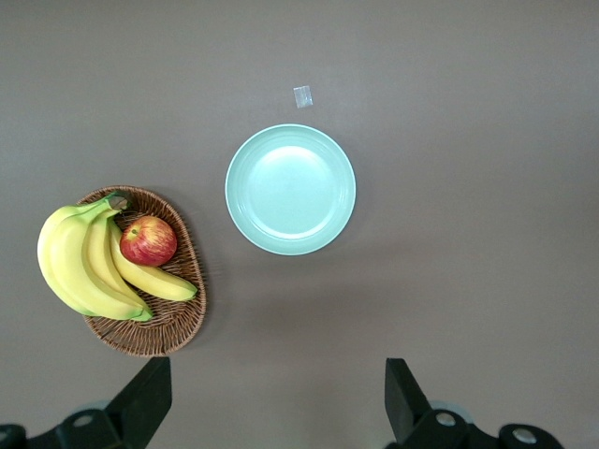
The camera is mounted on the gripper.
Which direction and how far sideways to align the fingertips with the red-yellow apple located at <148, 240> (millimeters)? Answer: Estimate: 211mm left.
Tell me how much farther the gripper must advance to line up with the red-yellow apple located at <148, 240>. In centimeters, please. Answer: Approx. 35.7cm.
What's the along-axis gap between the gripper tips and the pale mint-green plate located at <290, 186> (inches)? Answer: 16.2in forward.
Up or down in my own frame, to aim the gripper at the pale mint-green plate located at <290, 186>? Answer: You'd move up.
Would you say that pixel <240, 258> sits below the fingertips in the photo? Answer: No.
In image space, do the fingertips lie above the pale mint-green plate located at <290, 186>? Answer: No.
